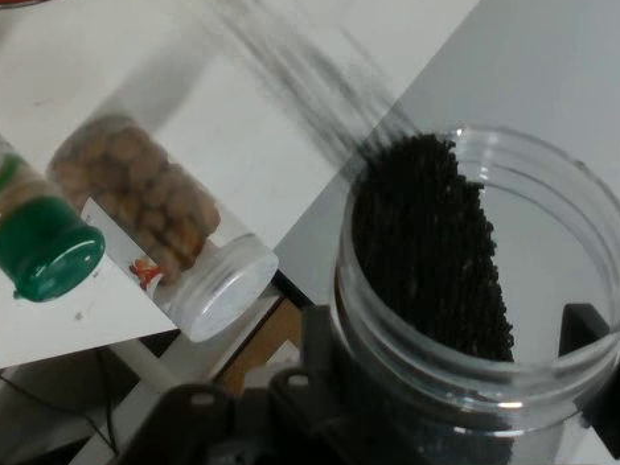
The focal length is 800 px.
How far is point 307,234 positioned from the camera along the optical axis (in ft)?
3.735

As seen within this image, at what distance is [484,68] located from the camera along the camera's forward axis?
1001 millimetres

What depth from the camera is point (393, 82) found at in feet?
2.512

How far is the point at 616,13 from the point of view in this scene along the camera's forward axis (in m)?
0.931

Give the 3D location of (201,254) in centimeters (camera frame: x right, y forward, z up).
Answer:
(-5.6, 41.3, -1.1)

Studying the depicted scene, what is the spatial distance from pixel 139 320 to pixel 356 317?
573 millimetres

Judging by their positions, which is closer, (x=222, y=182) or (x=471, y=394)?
(x=471, y=394)

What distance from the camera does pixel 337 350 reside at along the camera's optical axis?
0.164 m

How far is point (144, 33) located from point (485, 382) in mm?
322

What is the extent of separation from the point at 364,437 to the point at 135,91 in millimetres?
365

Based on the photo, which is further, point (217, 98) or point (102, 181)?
point (217, 98)

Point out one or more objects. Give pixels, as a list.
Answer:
- jar (487,274)

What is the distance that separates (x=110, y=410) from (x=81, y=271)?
1.092 meters

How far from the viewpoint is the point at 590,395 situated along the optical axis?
154mm

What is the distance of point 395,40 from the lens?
2.273ft

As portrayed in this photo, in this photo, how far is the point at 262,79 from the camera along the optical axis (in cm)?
55.2

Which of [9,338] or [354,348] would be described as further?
[9,338]

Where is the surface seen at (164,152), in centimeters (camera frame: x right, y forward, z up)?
(-8.1, 45.1, 4.5)
